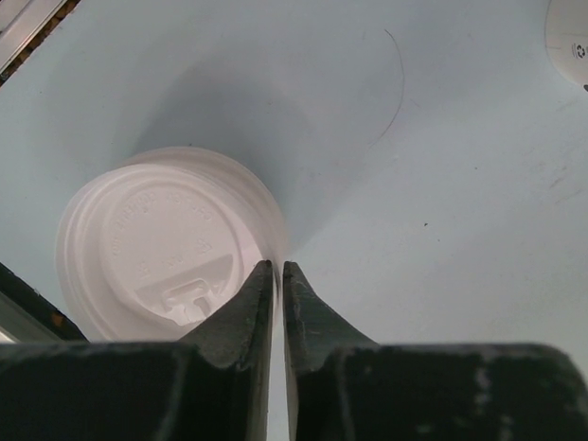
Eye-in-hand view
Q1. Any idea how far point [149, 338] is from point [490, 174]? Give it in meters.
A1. My estimate is 0.172 m.

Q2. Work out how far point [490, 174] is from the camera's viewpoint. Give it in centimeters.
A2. Approximately 19.5 cm.

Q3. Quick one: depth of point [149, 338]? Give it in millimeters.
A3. I'd estimate 171 mm.

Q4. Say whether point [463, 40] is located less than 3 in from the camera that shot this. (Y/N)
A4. N.

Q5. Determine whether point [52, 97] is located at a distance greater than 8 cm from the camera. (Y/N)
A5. Y.

